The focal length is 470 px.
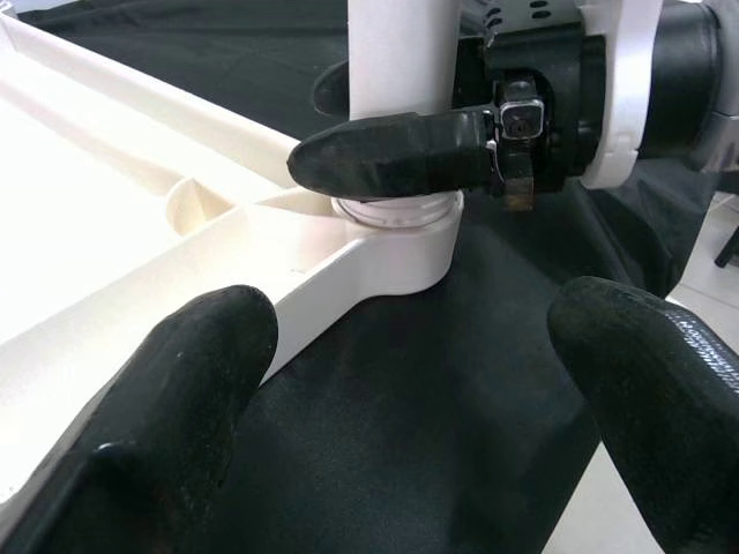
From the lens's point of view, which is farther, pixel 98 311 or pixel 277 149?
pixel 277 149

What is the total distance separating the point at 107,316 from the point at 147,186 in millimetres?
109

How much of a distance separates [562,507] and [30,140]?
0.311 m

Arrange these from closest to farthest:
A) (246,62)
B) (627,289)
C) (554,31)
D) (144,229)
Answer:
(627,289) < (554,31) < (144,229) < (246,62)

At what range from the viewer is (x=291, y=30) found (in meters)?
0.432

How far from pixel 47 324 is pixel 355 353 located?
0.095 metres

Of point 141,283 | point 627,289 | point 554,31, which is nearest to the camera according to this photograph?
point 627,289

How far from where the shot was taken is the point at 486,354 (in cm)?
17.0

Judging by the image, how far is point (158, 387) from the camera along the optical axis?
0.062 metres

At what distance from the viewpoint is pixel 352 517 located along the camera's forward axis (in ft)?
0.430

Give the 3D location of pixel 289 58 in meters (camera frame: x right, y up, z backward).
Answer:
(-0.070, 0.180, -0.383)

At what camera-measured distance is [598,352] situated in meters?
0.081

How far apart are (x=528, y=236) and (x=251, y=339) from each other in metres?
0.169

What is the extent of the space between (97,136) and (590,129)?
244mm

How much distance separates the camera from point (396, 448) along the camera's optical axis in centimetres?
14.4

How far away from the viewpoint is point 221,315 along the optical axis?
3.15 inches

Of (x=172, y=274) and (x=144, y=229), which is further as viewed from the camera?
(x=144, y=229)

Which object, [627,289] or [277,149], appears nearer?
[627,289]

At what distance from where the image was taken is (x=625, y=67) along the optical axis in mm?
118

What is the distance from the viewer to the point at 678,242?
224 millimetres

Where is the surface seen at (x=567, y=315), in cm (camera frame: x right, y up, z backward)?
(3.7, -0.7, -9.1)

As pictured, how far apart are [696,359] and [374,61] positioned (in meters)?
0.117

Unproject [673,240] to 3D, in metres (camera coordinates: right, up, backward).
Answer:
(0.144, 0.018, -0.224)
